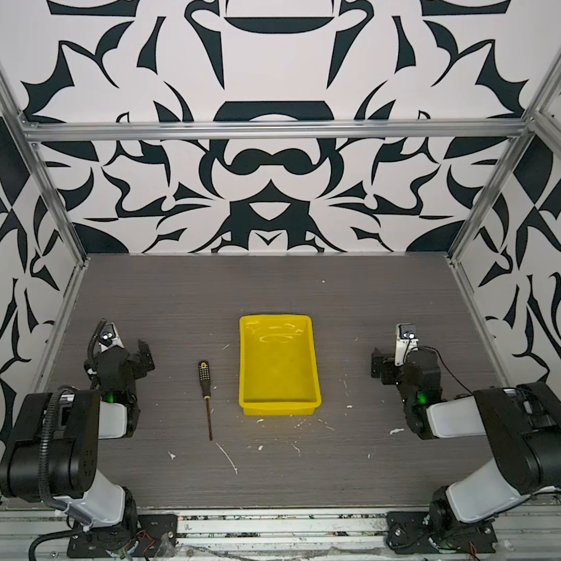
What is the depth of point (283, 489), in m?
0.816
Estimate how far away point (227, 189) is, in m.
1.104
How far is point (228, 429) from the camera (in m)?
0.891
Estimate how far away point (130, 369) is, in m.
0.768
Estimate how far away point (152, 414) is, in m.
0.916
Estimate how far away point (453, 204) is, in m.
1.134
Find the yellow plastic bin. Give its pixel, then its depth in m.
(278, 373), 0.971 m
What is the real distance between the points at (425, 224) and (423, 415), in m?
0.686
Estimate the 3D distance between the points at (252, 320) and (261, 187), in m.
0.381
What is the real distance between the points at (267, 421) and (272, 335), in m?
0.233
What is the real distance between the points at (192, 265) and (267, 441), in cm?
61.0
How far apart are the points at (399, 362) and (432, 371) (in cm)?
13.6
